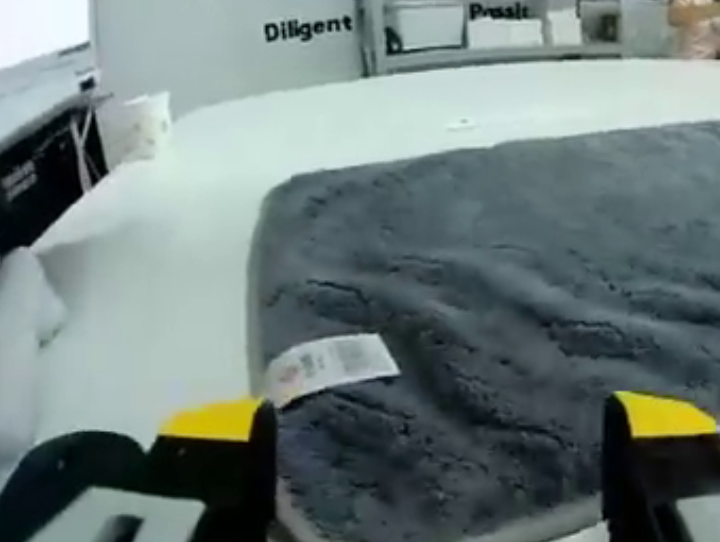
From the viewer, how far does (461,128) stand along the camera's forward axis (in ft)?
1.585

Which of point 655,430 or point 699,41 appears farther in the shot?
point 699,41

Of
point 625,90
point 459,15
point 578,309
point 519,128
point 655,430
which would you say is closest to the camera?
point 655,430

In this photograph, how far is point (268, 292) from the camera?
0.231 meters

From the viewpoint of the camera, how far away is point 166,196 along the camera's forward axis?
417 mm

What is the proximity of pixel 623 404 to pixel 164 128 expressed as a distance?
64.1 centimetres

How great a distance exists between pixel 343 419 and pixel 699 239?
0.708 ft

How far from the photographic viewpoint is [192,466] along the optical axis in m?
0.083

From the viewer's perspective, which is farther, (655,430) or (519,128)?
(519,128)

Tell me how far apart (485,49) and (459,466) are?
2443mm

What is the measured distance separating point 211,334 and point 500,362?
0.135m

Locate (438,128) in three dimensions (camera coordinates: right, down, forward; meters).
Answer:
(0.089, -0.164, 0.496)

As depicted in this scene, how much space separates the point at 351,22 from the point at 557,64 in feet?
5.905

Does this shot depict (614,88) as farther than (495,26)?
No

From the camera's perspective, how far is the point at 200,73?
7.847 ft

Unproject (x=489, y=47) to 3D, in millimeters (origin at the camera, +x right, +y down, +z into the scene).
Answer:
(683, -1208, 2149)

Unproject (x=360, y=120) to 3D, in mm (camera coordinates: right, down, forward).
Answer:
(-3, -204, 589)

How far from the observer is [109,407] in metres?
0.173

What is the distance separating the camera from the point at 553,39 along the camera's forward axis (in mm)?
2242

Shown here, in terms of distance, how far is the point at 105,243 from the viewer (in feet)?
1.096

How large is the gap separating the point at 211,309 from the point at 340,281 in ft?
0.236

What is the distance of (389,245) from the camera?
0.846 ft

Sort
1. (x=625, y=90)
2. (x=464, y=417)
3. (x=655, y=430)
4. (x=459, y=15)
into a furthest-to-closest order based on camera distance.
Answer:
(x=459, y=15) → (x=625, y=90) → (x=464, y=417) → (x=655, y=430)
